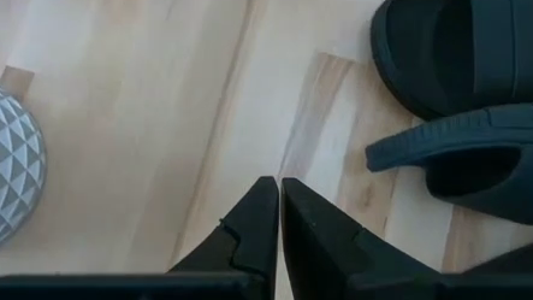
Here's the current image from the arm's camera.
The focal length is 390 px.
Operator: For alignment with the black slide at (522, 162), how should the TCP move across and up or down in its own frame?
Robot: Right by 13.4 centimetres; down by 3.0 centimetres.
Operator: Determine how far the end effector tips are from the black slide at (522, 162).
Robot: About 16.2 centimetres.
